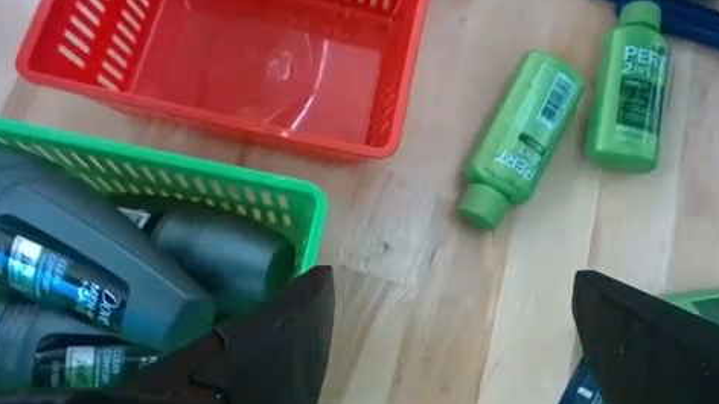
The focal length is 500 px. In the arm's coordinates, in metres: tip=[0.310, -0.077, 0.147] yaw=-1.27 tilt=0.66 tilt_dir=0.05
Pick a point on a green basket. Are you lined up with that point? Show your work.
Green basket: pixel (119, 185)
Spot straight below the gripper: (379, 323)
Gap right in the image ~ -0.118 m
Gap up in the image ~ 0.056 m
Image right, in the arm's axes = (cos(yaw), sin(yaw)) = (cos(-1.27), sin(-1.27)) = (0.296, -0.955)
Image up, in the arm's axes = (-sin(yaw), cos(yaw)) = (0.955, 0.296)
Move = gap right * image right + gap up * image up = -0.118 * (0.296, -0.955) + 0.056 * (0.955, 0.296) = (0.019, 0.129) m
Goal = tip + move = (0.310, -0.077) + (0.019, 0.129) = (0.329, 0.052) m
Length of the move = sqrt(0.019**2 + 0.129**2) = 0.130 m
Lined up (within 0.02 m)? 0.130 >= 0.02, so no
